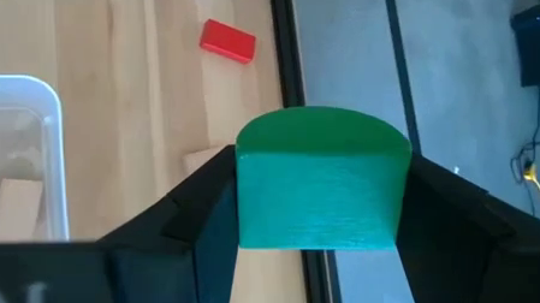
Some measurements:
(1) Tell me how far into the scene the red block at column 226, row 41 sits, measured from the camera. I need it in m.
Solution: ~0.44 m
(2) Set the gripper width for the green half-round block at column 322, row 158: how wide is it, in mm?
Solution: ~38 mm
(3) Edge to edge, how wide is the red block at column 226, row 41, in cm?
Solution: ~3 cm
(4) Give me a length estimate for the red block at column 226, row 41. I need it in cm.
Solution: ~6 cm
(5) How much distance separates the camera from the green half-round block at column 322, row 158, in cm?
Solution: ~9 cm
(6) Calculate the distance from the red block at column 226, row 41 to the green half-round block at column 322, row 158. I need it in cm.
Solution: ~36 cm
